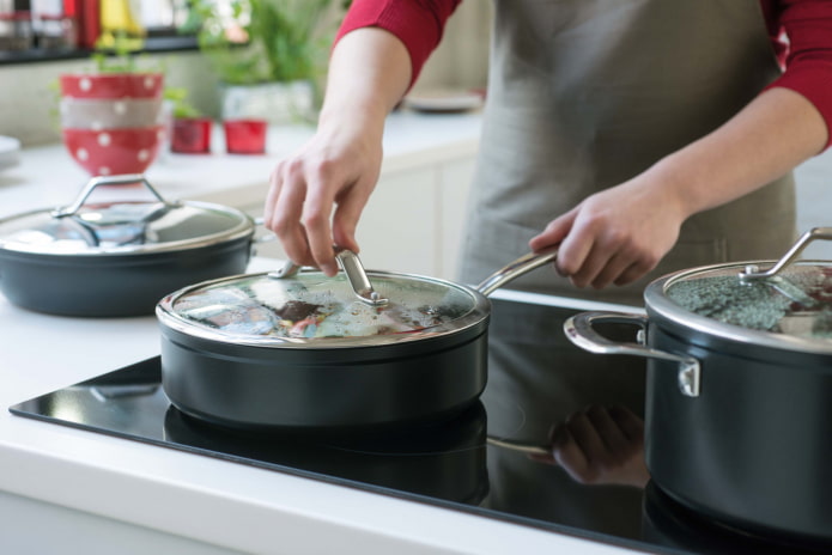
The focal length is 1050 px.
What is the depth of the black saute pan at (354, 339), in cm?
72.3
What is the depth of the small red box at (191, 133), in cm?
235.9
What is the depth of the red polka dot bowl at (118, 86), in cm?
196.1
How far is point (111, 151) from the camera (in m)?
1.972
